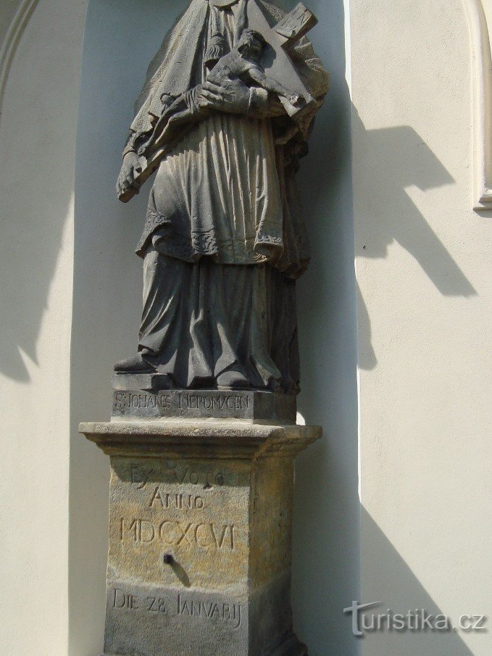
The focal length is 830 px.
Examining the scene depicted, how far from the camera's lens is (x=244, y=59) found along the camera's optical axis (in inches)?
161

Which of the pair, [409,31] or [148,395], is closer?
[148,395]

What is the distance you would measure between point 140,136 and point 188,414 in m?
1.51

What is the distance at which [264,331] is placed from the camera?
13.1 ft

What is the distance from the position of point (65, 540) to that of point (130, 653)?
988mm

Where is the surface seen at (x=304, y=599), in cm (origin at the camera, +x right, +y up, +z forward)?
(31, -144, 449)

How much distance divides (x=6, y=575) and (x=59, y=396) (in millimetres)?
1028

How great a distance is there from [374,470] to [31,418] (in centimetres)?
192

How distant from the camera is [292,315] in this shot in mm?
4393

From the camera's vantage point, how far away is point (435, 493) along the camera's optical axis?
13.3ft

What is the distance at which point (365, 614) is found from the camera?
4018mm

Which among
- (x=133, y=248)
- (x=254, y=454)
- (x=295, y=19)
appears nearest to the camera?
(x=254, y=454)

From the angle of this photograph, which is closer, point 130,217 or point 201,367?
point 201,367

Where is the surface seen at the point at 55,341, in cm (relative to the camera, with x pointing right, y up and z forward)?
(-108, -8, 464)

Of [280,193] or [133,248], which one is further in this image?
[133,248]

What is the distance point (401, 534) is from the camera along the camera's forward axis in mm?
4035

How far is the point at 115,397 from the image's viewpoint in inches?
151

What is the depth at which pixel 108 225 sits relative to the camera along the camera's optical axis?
4.89m

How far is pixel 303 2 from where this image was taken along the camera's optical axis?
5169mm

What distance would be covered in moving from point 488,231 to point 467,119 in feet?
2.06

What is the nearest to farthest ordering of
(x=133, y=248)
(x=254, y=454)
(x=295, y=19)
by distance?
1. (x=254, y=454)
2. (x=295, y=19)
3. (x=133, y=248)

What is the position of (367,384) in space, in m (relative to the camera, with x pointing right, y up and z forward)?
(0.60, -0.28, 4.16)

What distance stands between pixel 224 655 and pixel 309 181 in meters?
2.64
